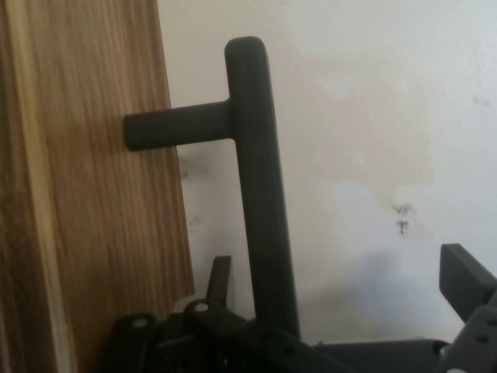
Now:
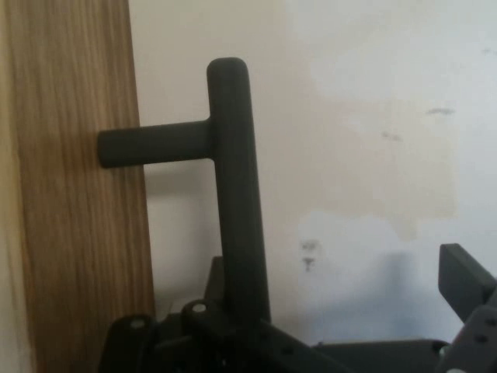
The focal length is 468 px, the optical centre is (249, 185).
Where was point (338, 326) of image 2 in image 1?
[432, 285]
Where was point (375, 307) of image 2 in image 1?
hidden
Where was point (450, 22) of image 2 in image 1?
out of view
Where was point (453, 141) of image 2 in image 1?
out of view
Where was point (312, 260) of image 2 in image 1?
[405, 223]
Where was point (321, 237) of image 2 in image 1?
[415, 201]
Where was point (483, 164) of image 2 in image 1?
out of view
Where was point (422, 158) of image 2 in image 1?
out of view
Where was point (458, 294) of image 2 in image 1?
on the gripper
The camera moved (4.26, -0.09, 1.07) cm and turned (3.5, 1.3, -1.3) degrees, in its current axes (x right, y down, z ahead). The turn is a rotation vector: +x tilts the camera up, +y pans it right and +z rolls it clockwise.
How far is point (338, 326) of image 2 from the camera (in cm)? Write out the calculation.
Match in image 1: (432, 285)
Lens distortion: small
Without the rotation = (432, 285) rotated by (-3.5, -1.3, 1.3) degrees = (420, 318)
Disparity in x = 420 − 338 = 82 px
Pixels from centre = 420 − 249 = 171 px
Depth = (focal length × move right − pixels from centre × move ahead) / disparity = (468 × 4.26 − 171 × 1.07) / 82 = (1993.68 − 182.97) / 82 = 1810.71 / 82 = 22.1 cm
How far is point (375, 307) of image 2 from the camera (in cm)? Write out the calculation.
Match in image 1: hidden, so can't triangulate
Estimated depth ≈ 22.7 cm
